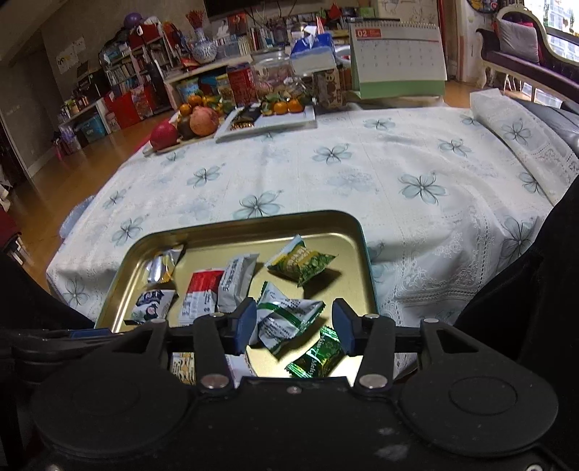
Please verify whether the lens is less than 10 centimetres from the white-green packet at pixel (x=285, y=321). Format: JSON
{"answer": false}
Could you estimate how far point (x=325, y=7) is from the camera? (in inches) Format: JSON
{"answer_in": 82.5}
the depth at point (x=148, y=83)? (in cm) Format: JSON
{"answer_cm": 235.0}
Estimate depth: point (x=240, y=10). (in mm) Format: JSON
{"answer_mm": 2101}
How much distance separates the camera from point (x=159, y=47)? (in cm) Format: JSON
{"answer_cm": 218.1}
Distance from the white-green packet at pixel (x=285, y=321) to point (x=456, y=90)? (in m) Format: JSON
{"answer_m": 2.345}
